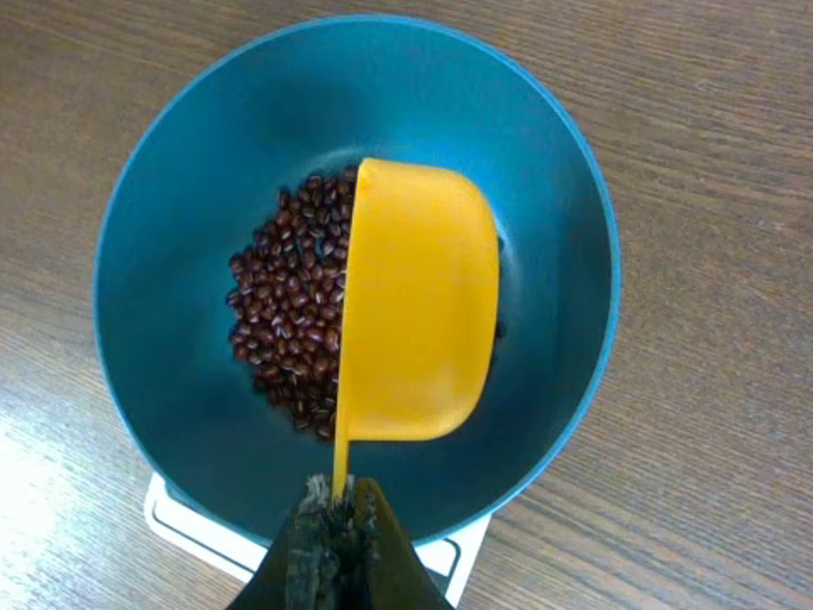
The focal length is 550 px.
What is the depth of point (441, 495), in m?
0.174
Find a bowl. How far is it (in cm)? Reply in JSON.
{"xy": [351, 87], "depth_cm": 20.4}
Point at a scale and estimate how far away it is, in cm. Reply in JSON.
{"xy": [178, 524], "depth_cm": 26.5}
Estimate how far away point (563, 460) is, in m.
0.240
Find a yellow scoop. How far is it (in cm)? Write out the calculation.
Location: (419, 307)
Edges: (409, 438), (432, 168)
Apparent size = √((432 - 409)² + (438 - 168)²) = 271 px
True size ≈ 5.2 cm
Depth = focal length × true size / apparent size = 550 × 5.2 / 271 = 10.6 cm
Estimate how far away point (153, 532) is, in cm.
28.4
